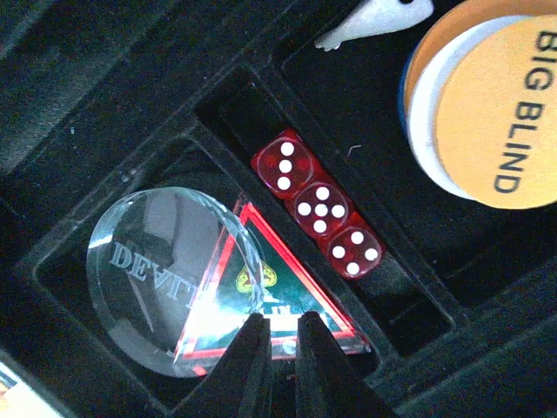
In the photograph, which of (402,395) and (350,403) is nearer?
(350,403)

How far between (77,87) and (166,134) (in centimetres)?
4.0

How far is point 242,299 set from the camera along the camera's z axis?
11.0 centimetres

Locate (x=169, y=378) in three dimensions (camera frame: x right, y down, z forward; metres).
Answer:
(-0.040, 0.061, 0.122)

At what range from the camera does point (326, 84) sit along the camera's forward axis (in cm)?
10.6

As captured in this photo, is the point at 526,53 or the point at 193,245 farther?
the point at 193,245

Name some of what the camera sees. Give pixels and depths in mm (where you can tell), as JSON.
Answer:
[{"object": "dealer disc", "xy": [149, 261], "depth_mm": 110}, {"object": "red-edged clear triangle", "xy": [262, 287]}]

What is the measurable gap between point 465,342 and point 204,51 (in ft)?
0.439

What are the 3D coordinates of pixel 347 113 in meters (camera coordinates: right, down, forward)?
(0.022, -0.030, 0.107)

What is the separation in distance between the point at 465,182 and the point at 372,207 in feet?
0.084

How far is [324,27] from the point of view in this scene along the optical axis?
0.101 m

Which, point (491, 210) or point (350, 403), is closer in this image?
point (350, 403)

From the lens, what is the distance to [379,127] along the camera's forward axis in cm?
10.8

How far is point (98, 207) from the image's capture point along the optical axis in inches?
3.95

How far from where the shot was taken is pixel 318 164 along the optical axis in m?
0.100

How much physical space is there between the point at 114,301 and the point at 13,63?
0.078m

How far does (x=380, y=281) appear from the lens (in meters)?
0.120

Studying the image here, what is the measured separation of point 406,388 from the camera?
0.129 metres
